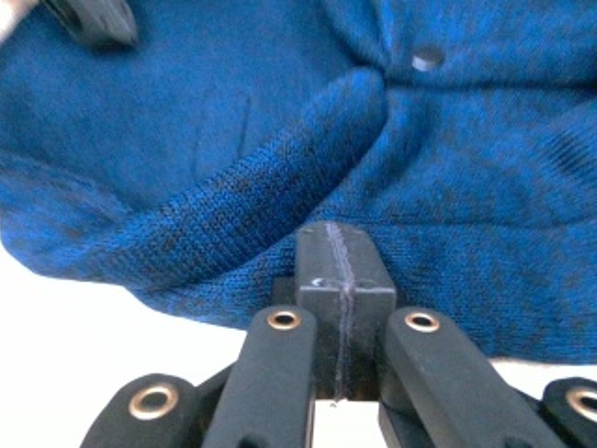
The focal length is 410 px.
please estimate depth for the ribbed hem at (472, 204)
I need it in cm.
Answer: 10.1
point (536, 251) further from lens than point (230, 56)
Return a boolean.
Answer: false
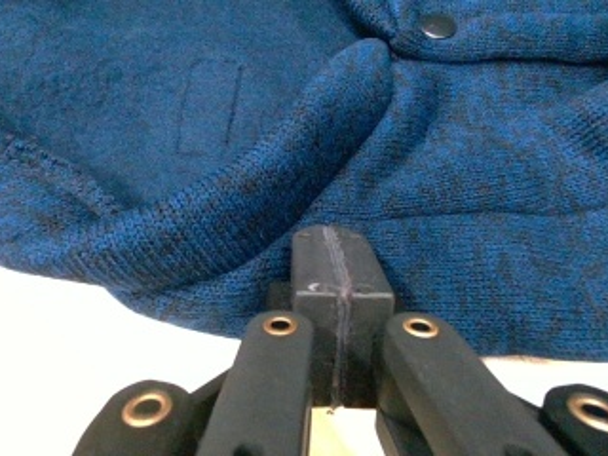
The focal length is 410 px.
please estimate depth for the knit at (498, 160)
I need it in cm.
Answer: 10.0
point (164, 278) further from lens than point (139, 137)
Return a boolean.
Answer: false
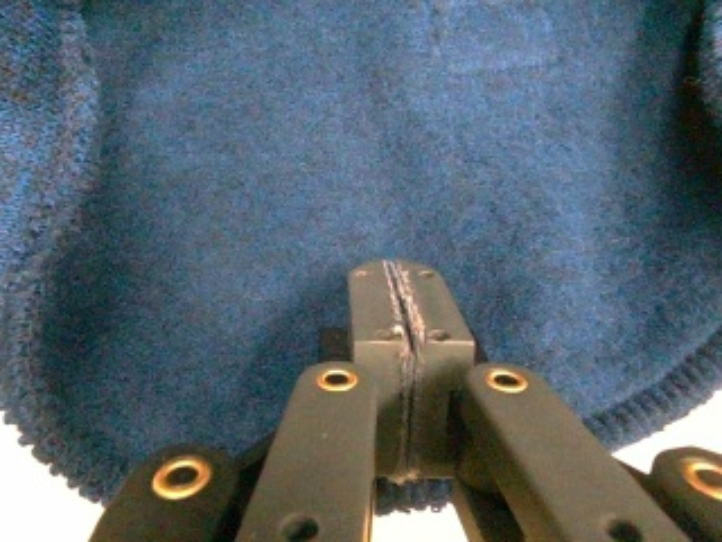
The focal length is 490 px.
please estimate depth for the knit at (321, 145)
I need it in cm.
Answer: 10.9
